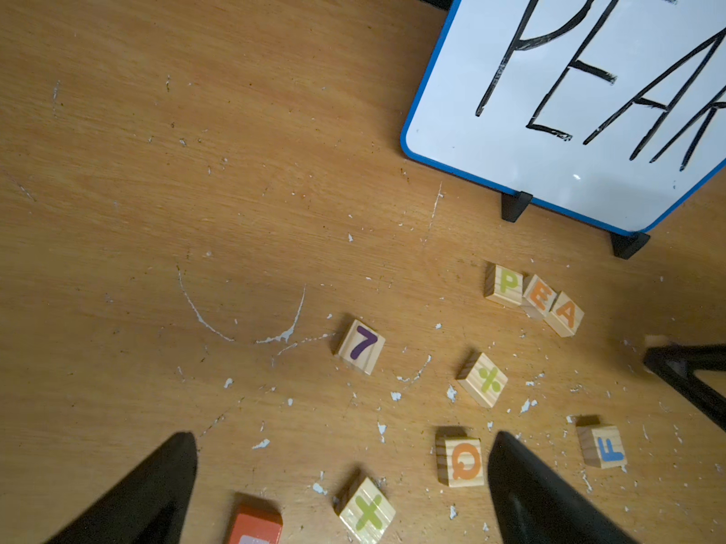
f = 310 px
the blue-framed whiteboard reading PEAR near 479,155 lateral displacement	Right by 0.15 meters
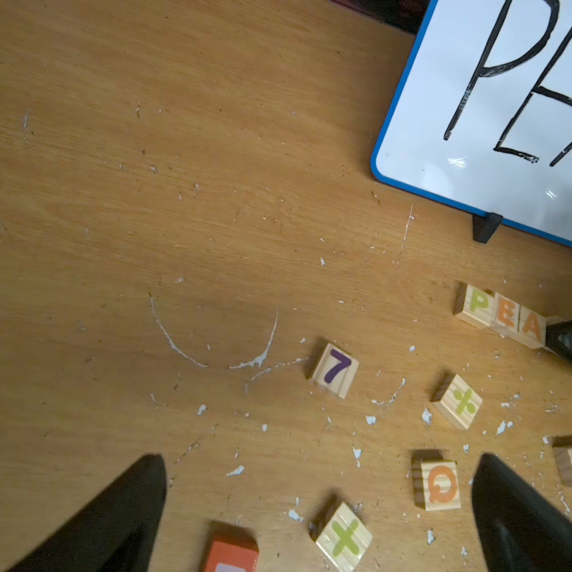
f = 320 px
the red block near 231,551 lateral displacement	Left by 0.05 meters
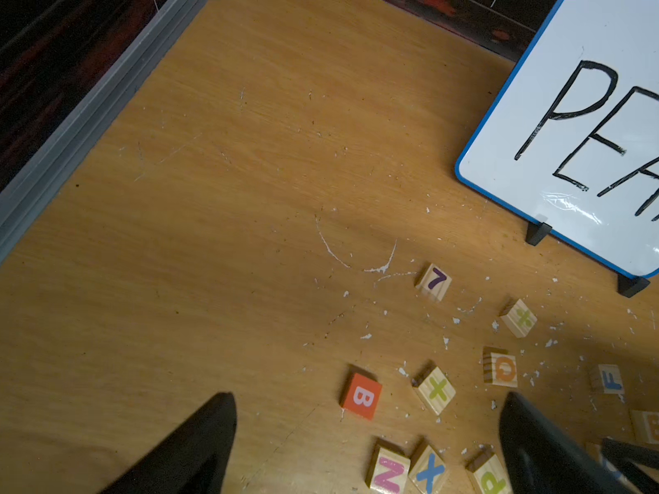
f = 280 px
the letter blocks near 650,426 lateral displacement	Right by 0.34 meters
